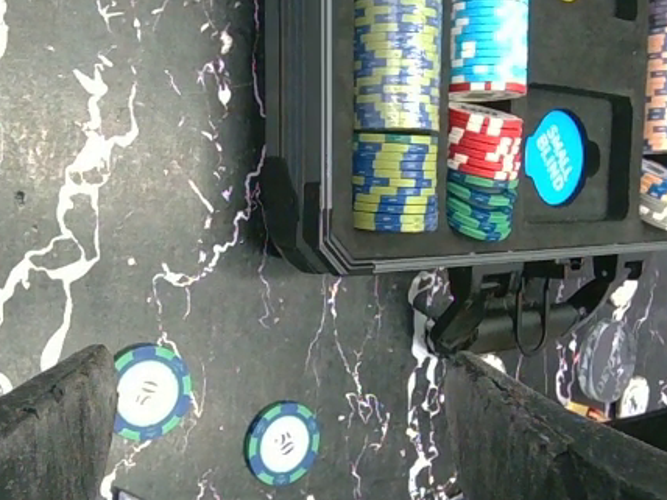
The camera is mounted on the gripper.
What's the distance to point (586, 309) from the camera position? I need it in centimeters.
Depth: 41.3 centimeters.
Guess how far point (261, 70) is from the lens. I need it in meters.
Roughly 0.299 meters.
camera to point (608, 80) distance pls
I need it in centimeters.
It's roughly 36.7 centimeters from the lens.
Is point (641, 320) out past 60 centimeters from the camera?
no
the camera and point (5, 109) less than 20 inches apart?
yes
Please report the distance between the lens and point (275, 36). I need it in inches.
11.1 inches from the camera.
